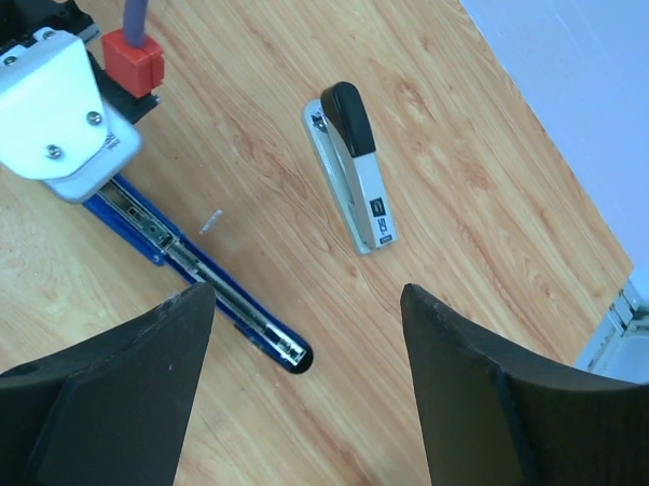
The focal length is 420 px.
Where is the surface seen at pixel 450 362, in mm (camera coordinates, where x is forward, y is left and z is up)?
(95, -29, -27)

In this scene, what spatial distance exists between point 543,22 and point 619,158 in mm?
183

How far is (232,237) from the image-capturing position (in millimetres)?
352

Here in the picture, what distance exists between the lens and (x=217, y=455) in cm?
32.1

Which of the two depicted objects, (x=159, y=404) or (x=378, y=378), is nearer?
(x=159, y=404)

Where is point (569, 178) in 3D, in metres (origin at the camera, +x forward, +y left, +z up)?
(0.537, -0.317, 0.084)

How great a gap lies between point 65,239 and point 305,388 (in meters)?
0.220

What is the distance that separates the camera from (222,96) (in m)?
0.369

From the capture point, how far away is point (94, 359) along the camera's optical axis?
82 mm

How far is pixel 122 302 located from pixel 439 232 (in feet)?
1.000

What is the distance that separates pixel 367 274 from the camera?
1.304ft

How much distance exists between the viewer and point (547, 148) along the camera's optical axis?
1.734 feet

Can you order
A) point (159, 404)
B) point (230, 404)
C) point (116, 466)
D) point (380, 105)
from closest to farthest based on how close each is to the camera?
point (116, 466) → point (159, 404) → point (230, 404) → point (380, 105)

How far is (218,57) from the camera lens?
1.222 feet

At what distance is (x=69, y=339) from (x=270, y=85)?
10.56 inches

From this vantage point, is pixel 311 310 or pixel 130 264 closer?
pixel 130 264

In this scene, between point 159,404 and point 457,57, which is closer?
point 159,404

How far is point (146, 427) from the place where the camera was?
0.095m

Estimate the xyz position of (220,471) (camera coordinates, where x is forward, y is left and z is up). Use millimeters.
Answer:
(320, 80, -175)

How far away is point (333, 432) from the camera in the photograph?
1.182ft

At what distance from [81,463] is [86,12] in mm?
377

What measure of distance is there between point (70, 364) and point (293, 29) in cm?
40.4

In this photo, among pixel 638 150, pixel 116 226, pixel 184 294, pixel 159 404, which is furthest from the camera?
pixel 638 150
